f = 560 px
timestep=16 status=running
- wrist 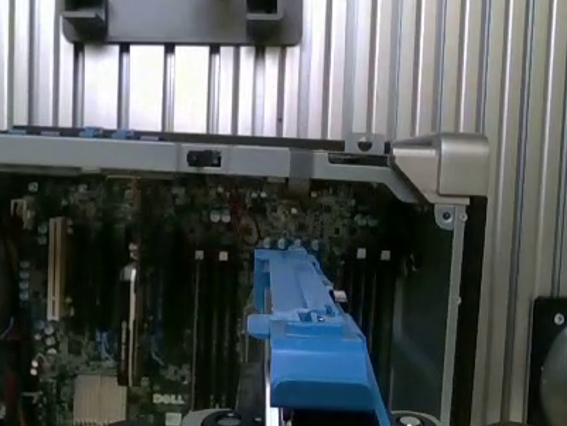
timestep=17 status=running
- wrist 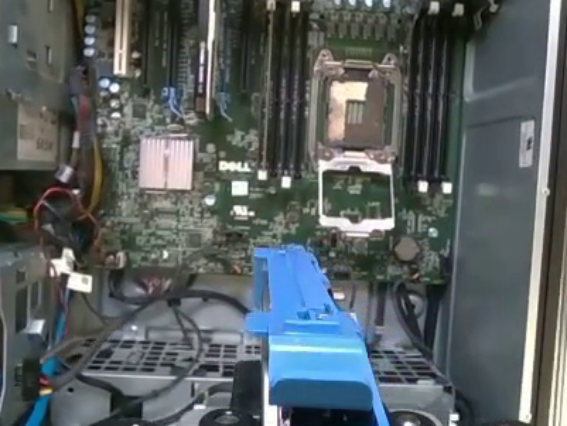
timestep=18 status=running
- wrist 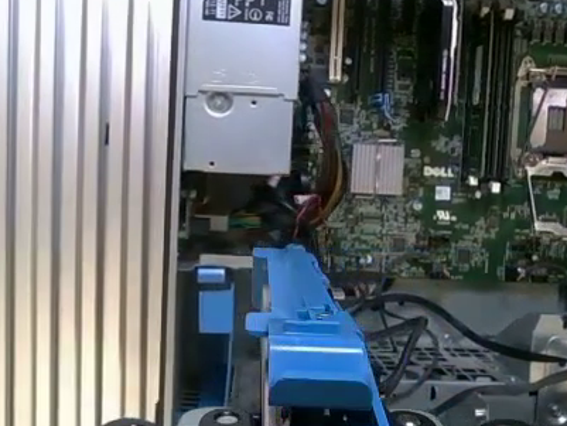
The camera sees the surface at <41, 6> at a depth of 49.1cm.
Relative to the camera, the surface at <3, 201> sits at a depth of 49.7cm.
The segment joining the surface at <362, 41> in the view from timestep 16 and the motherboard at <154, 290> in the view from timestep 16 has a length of 28.5cm.
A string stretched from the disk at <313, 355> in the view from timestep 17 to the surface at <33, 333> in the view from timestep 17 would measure 33.5cm.
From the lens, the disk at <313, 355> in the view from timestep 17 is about 11.2cm away.
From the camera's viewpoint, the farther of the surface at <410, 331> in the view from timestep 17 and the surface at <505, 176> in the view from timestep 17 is the surface at <410, 331> in the view from timestep 17.
